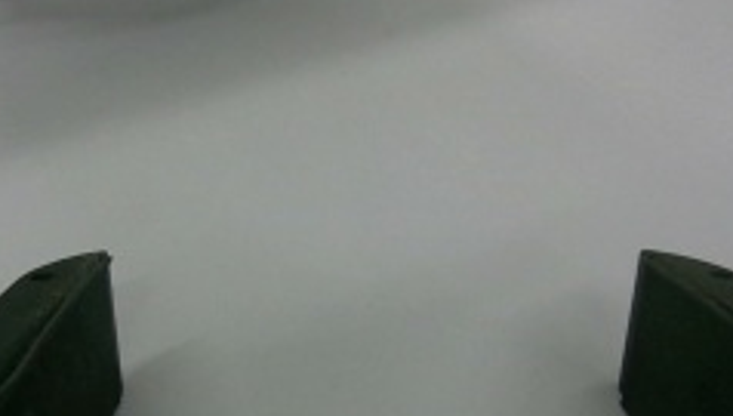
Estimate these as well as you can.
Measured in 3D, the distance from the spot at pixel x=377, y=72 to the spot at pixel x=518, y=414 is 9.2 centimetres.
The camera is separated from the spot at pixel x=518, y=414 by 10.1 centimetres.
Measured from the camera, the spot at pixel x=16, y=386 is 6.1 centimetres away.
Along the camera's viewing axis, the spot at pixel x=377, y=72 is 16.5 centimetres out.
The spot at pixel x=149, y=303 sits 11.1 centimetres from the camera.
